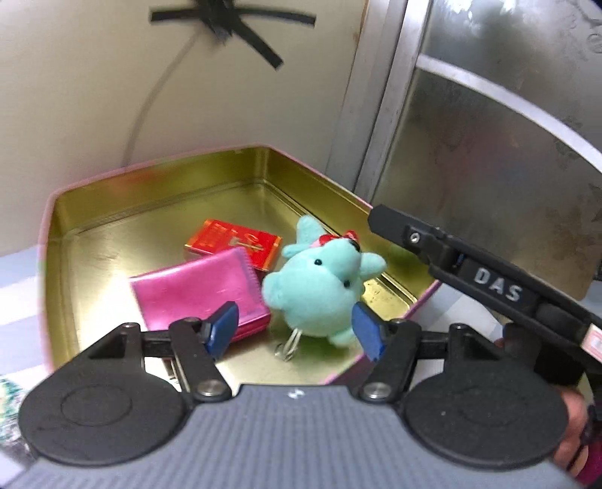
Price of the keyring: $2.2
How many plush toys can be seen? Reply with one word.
One
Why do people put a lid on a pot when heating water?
A lid keeps the heat in, so the water boils sooner.
What's the camera's distance to the pink foil packet seen at (x=196, y=289) (centimeters)?
19.3 centimeters.
is the point at (x=139, y=234) further away than 20 centimeters from cam
Yes.
Distance from camera: which is greater, the teal plush toy seen at (x=320, y=285) or the gold-lined tin seen at (x=112, y=210)?
The gold-lined tin.
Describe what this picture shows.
A black gripper with blue pads reaches into a shiny gold-coloured container that holds a small soft toy and a couple of packets.
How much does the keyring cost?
$2.2
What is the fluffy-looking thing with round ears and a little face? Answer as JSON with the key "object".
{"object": "plush toy"}
